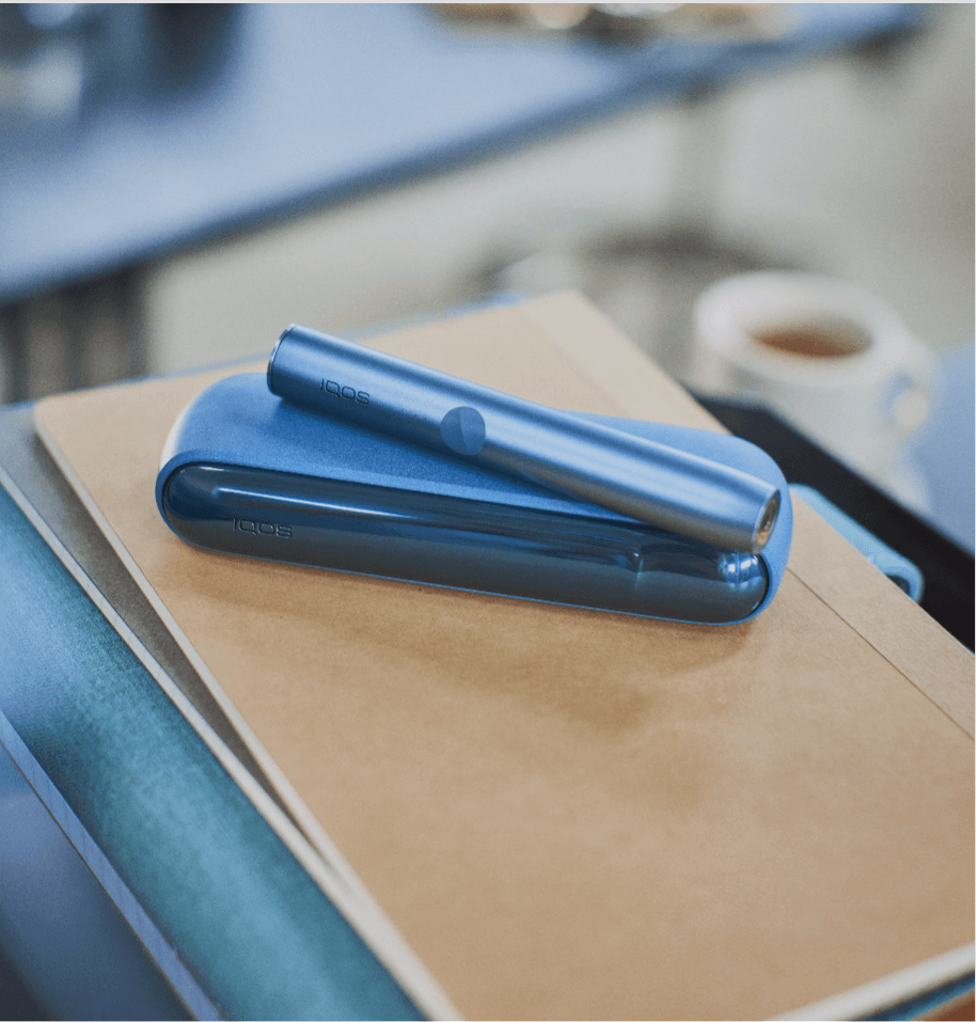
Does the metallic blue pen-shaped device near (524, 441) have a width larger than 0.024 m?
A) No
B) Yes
A) No
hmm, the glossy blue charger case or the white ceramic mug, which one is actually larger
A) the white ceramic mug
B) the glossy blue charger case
B) the glossy blue charger case
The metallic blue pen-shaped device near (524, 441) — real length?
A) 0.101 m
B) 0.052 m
A) 0.101 m
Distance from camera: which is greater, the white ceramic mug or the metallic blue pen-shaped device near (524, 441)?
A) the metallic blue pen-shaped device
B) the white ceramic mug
B) the white ceramic mug
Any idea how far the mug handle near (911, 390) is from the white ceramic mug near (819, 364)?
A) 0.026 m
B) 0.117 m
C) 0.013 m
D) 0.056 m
A) 0.026 m
